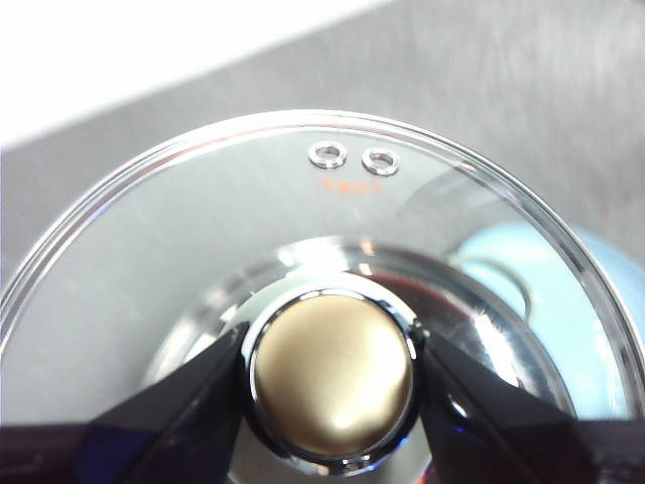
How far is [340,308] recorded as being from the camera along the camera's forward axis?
109mm

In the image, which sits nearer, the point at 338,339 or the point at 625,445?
the point at 625,445

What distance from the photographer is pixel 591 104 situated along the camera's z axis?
64.4 centimetres

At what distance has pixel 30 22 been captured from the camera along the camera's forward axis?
523 millimetres

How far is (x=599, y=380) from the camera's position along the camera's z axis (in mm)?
171

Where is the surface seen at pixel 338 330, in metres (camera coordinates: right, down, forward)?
(0.002, 0.020, 0.106)

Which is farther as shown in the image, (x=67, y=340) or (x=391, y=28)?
(x=391, y=28)

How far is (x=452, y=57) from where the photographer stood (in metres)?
0.729

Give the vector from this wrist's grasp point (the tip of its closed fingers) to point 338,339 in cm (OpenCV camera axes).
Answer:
(0.2, -0.5, -2.8)

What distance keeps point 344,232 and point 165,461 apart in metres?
0.156

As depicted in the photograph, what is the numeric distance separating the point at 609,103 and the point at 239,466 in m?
0.718

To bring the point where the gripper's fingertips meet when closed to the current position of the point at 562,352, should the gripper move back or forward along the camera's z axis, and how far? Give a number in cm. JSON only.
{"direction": "forward", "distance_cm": 5.0}

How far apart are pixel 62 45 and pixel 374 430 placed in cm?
63.5

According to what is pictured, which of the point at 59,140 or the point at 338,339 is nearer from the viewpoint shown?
the point at 338,339

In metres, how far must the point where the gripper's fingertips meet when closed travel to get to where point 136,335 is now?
0.107

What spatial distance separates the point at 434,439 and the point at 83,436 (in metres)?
0.076

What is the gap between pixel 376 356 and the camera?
10.3 centimetres

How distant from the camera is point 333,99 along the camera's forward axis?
675 millimetres

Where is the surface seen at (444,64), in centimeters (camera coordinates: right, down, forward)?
(18.0, -28.0, 71.9)

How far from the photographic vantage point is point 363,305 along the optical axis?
0.359ft

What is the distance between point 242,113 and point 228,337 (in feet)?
1.937

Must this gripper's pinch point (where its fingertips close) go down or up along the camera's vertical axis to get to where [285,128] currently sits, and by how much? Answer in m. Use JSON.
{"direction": "up", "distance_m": 0.077}

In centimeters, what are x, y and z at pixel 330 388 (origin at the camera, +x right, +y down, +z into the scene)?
(0.0, 3.2, 9.9)

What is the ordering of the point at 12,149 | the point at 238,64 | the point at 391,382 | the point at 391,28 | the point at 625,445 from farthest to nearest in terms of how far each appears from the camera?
the point at 391,28
the point at 238,64
the point at 12,149
the point at 391,382
the point at 625,445

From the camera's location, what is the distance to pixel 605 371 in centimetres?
17.3

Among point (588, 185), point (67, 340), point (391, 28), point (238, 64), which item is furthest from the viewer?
point (391, 28)

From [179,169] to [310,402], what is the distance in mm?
134
